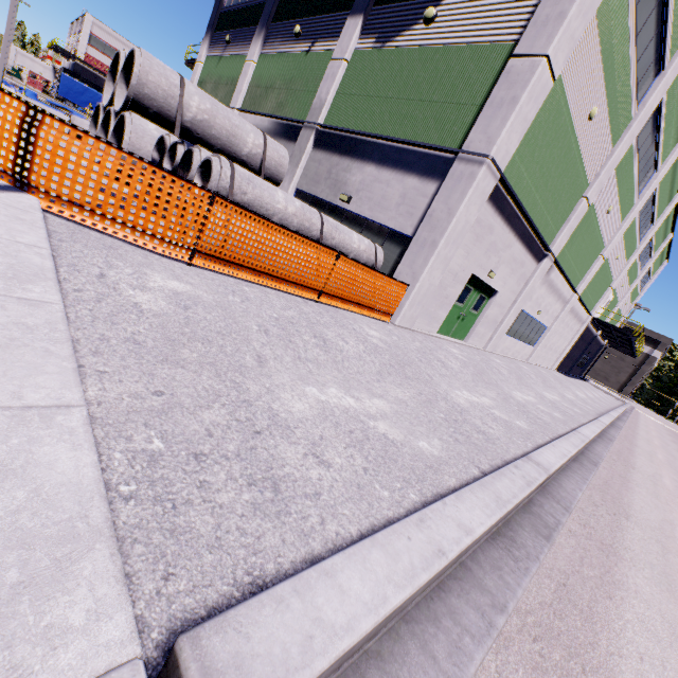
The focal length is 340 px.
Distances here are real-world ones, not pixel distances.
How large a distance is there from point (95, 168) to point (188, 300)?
9.45 meters

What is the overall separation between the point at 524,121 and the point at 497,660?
11144 millimetres

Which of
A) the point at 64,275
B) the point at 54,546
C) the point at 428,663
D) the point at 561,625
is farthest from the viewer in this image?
the point at 64,275

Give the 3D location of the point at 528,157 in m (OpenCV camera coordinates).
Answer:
(5.77, -5.54, 10.34)

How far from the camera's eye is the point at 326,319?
22.9ft

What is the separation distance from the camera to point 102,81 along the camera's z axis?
6231 cm

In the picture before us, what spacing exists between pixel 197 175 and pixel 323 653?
25.7 ft

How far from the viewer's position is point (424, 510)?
237 cm

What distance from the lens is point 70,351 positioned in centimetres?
217

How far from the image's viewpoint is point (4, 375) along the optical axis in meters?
1.76

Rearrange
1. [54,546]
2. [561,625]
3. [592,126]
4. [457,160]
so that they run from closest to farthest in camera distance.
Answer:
[54,546], [561,625], [457,160], [592,126]

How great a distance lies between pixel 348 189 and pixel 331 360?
922cm

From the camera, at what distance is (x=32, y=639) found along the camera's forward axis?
0.98 metres

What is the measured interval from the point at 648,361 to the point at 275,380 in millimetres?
70665

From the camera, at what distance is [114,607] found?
3.71ft

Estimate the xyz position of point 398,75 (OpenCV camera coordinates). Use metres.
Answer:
(2.04, -8.98, 11.56)

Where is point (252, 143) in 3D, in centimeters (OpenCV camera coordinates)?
(-316, -716, 1242)

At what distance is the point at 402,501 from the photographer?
125 inches

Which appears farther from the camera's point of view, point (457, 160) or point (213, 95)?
point (213, 95)

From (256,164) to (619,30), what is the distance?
469 inches

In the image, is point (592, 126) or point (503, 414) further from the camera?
point (592, 126)

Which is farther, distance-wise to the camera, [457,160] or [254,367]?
[457,160]

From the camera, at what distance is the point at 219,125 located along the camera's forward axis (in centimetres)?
1148
